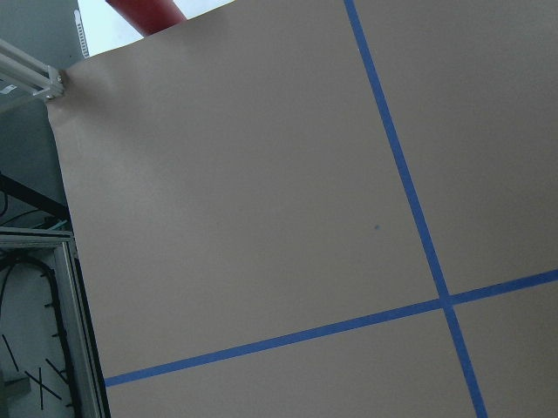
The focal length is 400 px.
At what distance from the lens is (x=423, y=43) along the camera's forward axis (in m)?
0.440

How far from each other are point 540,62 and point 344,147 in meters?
0.215

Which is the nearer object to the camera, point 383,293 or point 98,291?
point 383,293

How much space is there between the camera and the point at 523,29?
1.378ft

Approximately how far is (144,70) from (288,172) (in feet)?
0.749

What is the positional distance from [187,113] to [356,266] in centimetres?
26.8

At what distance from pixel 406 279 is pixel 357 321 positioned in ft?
0.223

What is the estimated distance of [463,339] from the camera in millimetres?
406

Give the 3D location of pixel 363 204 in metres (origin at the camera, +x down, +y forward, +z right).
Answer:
(-0.007, 0.437, 0.091)

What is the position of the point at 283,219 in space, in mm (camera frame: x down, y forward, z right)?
(9, 453, 5)

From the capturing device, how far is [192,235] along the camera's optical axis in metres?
0.473

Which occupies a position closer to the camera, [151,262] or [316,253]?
[316,253]

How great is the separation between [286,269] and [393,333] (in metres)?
0.130

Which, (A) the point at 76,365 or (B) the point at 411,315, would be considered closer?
(B) the point at 411,315

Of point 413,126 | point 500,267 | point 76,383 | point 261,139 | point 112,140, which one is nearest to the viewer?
point 500,267

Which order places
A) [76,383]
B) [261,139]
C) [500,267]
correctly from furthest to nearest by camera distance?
[76,383] → [261,139] → [500,267]

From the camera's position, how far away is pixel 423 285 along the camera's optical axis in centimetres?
41.8

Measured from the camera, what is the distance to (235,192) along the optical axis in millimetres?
467

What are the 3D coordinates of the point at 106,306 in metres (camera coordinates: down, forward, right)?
(0.116, 0.487, -0.207)

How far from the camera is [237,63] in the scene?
1.582 feet

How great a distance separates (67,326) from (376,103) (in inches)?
49.56

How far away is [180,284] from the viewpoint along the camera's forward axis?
47.1 centimetres

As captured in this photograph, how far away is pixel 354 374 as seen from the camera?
0.424m
